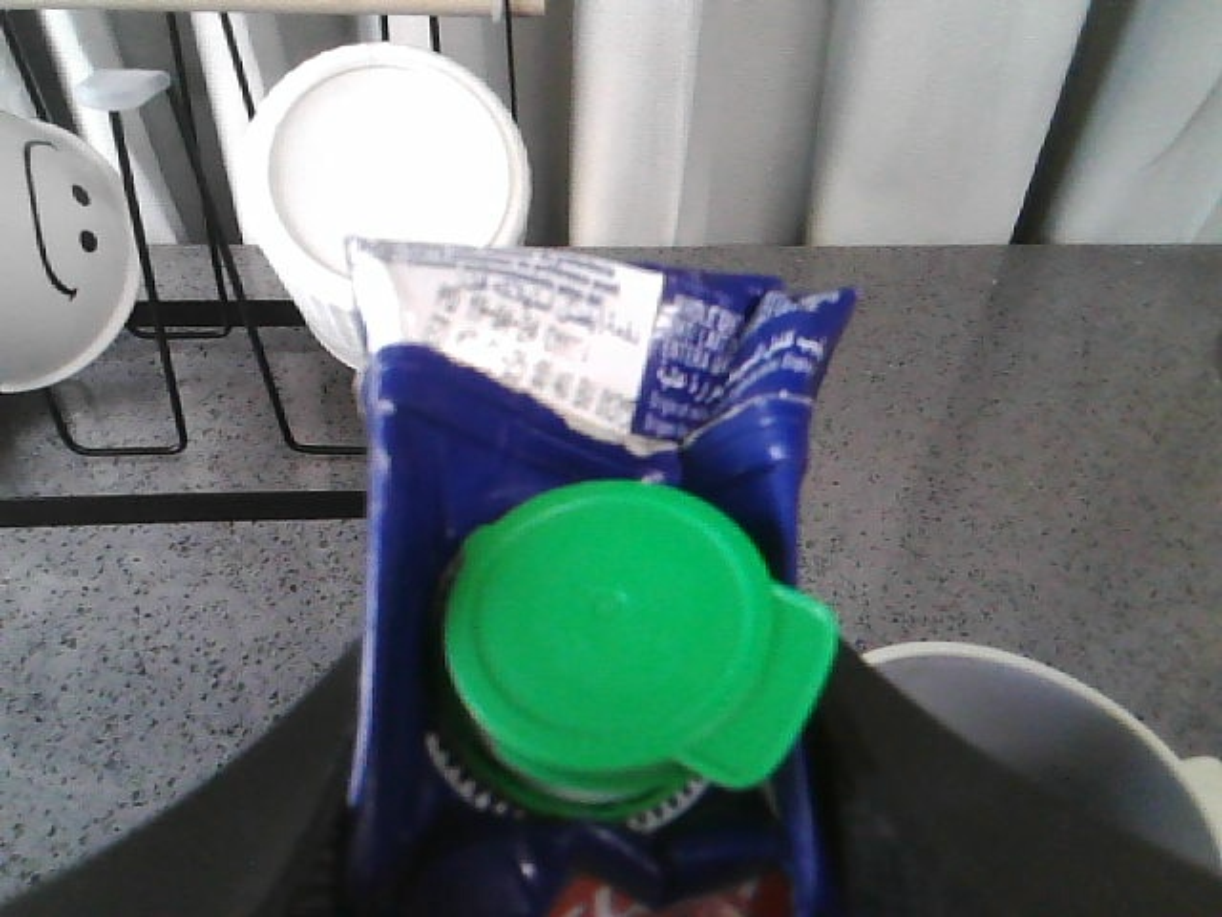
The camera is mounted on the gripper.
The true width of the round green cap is 33 mm.
